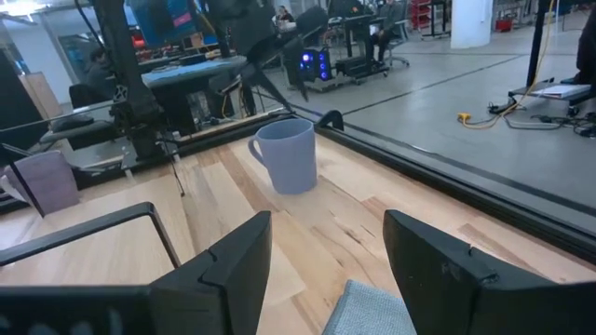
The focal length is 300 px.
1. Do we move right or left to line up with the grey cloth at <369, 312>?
right
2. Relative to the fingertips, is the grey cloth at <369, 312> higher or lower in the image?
lower
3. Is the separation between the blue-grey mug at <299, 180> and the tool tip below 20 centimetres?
no
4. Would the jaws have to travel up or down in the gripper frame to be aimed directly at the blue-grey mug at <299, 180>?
down
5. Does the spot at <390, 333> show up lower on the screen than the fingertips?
yes
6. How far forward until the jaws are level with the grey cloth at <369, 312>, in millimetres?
about 96 millimetres
